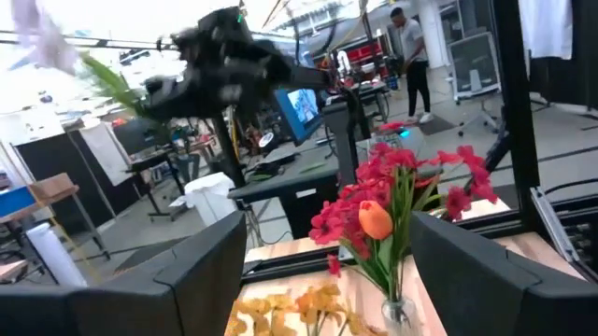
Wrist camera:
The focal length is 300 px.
Is the horizontal gap from the red flower near 458,204 to the left edge bigger than half the image width?
[1] yes [2] no
[1]

Suppose the picture is rotated 270 degrees clockwise. Is the red flower near 458,204 then in the bottom or top half?
[1] top [2] bottom
[1]

